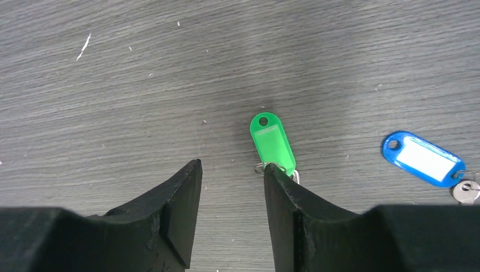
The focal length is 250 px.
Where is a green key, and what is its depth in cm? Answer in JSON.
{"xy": [267, 131], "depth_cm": 16.8}
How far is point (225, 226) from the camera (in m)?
0.199
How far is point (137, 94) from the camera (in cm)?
19.1
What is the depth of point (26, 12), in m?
0.197
